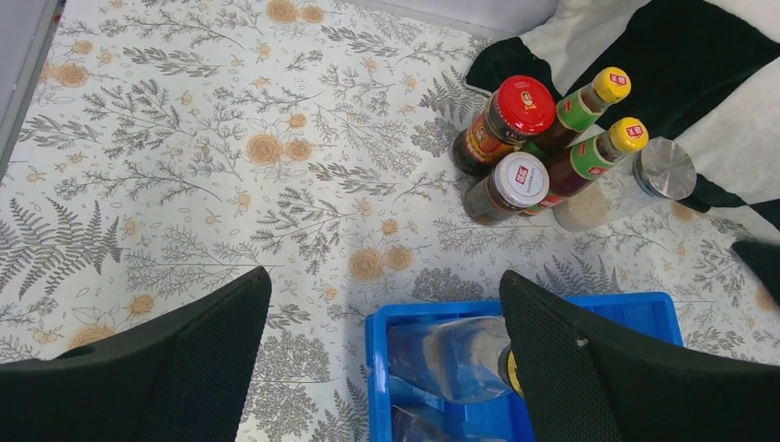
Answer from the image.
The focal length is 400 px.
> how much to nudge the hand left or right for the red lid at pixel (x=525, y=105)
right by 13.8 centimeters
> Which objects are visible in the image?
Visible are two jars with red and white lids, two bottles with yellow caps, a clear container with a silver lid, a blue crate holding clear containers, black and white fabric, a floral-patterned surface and two dark gripper fingers.
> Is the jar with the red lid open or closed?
Closed
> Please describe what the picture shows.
Two dark gripper fingers extend over a floral-patterned surface, on which a group of jars and bottles stands beside black and white fabric, with a blue crate containing clear containers in the foreground.
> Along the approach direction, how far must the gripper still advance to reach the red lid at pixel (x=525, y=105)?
roughly 27.1 centimeters
